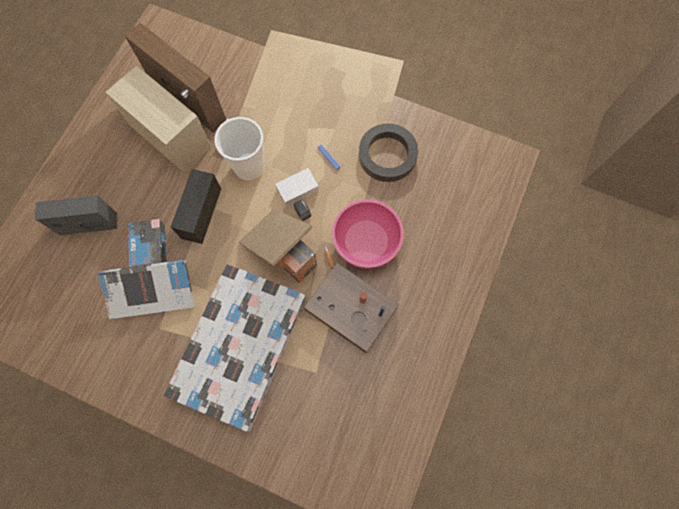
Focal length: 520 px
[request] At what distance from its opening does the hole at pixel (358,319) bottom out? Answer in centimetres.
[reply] 0.8 centimetres
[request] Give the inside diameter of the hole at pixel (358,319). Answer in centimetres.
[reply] 2.6 centimetres
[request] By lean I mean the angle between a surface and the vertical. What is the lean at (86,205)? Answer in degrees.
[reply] 90°
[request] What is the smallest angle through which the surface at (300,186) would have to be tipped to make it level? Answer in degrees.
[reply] 0°
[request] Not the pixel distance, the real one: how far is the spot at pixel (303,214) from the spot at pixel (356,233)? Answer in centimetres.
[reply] 10.2 centimetres
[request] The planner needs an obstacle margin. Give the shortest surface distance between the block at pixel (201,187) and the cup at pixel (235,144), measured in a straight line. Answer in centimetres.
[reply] 3.1 centimetres
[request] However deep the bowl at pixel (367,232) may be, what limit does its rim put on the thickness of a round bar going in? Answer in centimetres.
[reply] 11.5 centimetres
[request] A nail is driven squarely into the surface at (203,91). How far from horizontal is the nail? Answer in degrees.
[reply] 0°
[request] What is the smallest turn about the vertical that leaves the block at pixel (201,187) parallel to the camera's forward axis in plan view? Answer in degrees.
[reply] 14°
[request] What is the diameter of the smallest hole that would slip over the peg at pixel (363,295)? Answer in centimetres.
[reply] 1.2 centimetres
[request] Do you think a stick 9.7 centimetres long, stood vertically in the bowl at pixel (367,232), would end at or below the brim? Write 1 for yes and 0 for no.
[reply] 0
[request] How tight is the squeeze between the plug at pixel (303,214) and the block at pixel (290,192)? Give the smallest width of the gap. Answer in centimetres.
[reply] 0.7 centimetres
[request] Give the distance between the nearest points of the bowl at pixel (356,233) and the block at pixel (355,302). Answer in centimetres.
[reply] 1.0 centimetres
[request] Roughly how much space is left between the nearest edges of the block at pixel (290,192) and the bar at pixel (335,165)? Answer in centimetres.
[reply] 4.5 centimetres
